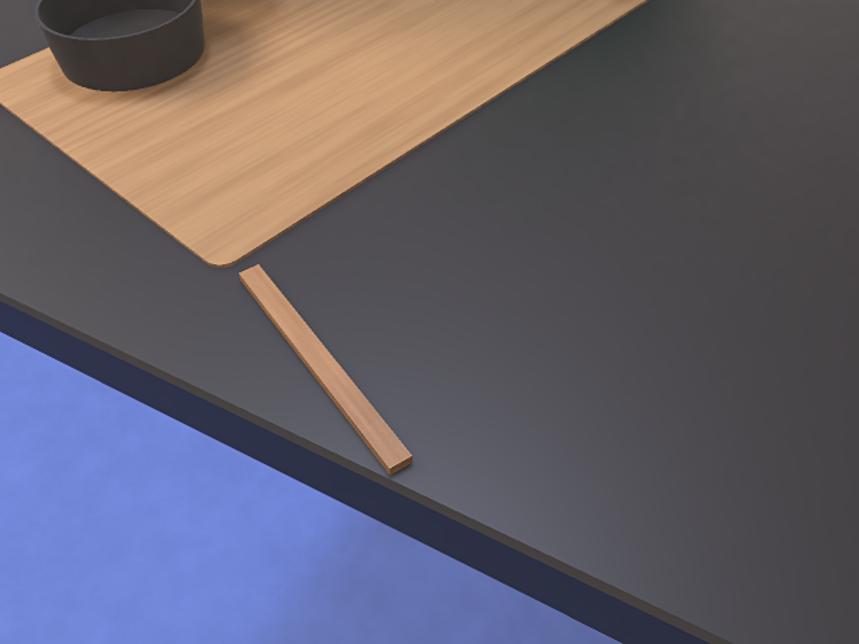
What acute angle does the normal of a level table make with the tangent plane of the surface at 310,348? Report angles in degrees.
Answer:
90 degrees
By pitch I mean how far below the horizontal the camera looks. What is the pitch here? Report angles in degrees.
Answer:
47 degrees
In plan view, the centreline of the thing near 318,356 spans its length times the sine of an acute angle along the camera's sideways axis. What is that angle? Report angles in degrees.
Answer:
32 degrees
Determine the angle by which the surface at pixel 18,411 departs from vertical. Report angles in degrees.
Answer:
90 degrees
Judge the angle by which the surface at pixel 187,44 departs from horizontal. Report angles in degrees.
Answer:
83 degrees
